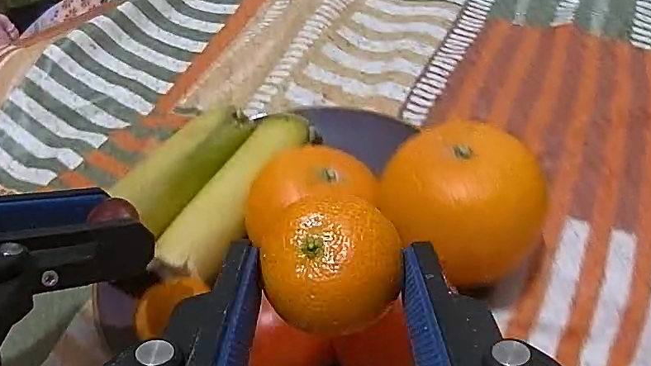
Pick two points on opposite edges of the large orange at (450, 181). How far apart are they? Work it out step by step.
True size ≈ 6.4 cm
Opposite edges: (404, 143), (531, 250)
Size in pixels = sqrt((531 - 404)^2 + (250 - 143)^2) = 166 px
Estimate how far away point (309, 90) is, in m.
0.33
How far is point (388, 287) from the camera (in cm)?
10.7
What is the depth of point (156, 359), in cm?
7.3
